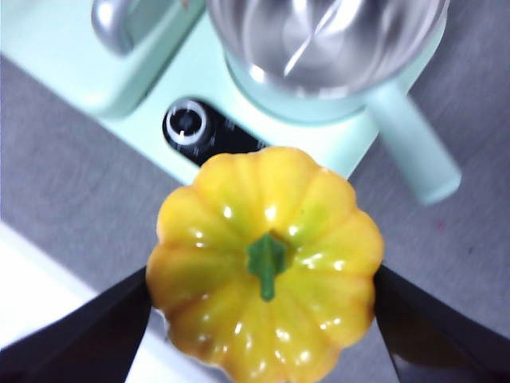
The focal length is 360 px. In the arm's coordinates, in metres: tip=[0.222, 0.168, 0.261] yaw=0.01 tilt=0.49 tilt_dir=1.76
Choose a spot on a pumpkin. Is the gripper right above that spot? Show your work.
Pumpkin: pixel (264, 264)
Going straight down, the gripper lands at: (264, 276)
Gap right in the image ≈ 0.002 m
Gap up in the image ≈ 0.007 m
Image right, in the arm's axes = (cos(yaw), sin(yaw)) = (cos(0.01), sin(0.01)) = (1.000, 0.010)
Image up, in the arm's axes = (-sin(yaw), cos(yaw)) = (-0.010, 1.000)
Move = gap right × image right + gap up × image up = 0.002 × (1.000, 0.010) + 0.007 × (-0.010, 1.000) = (0.002, 0.007) m
Goal = tip + move = (0.222, 0.168) + (0.002, 0.007) = (0.224, 0.175) m
Distance to move = √(0.002² + 0.007²) = 0.007 m
Lined up (within 0.02 m)? 0.007 < 0.02, so yes
